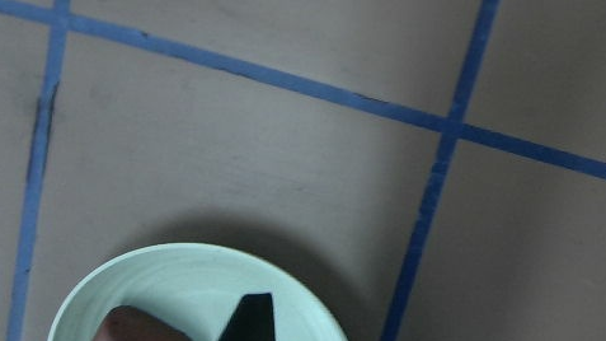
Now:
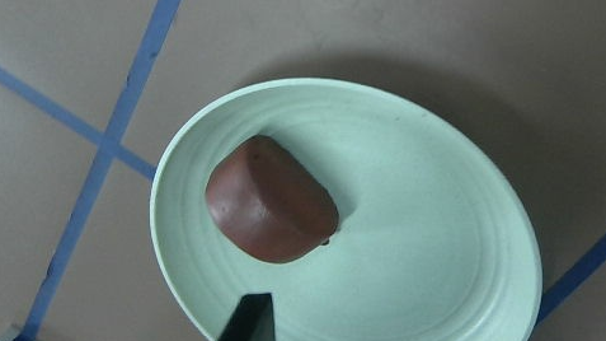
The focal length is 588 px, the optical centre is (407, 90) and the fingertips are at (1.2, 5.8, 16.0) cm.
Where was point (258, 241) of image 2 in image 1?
out of view
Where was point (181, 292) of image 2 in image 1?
out of view
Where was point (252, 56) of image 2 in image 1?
[98, 248]
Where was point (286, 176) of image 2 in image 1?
[144, 331]
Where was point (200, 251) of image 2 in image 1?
out of view
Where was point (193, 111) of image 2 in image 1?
[61, 302]
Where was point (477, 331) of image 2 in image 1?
out of view
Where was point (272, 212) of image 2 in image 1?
out of view
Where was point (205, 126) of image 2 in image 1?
[75, 312]
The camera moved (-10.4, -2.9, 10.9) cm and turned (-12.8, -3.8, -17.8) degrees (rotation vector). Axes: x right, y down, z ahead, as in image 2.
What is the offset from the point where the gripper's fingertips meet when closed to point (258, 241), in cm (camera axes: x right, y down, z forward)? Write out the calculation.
Match in image 1: out of view, so can't triangulate
Estimated depth ≈ 26.9 cm
Right of the camera = (x − centre x) × depth ÷ focal length = (258 − 407) × 26.9 ÷ 588 = -6.8 cm
Down from the camera = (y − centre y) × depth ÷ focal length = (241 − 90) × 26.9 ÷ 588 = 6.9 cm
Offset = (right, down, depth) − fingertips = (-6.8, 6.9, 26.9) − (1.2, 5.8, 16.0) = (-8.0, 1.1, 10.9) cm
Is that point where the fingertips would close? no
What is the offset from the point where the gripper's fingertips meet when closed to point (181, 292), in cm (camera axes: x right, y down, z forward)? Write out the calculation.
Match in image 1: out of view, so can't triangulate
Estimated depth ≈ 31.7 cm
Right of the camera = (x − centre x) × depth ÷ focal length = (181 − 407) × 31.7 ÷ 588 = -12.2 cm
Down from the camera = (y − centre y) × depth ÷ focal length = (292 − 90) × 31.7 ÷ 588 = 10.9 cm
Offset = (right, down, depth) − fingertips = (-12.2, 10.9, 31.7) − (1.2, 5.8, 16.0) = (-13.4, 5.1, 15.7) cm
Is that point where the fingertips would close? no
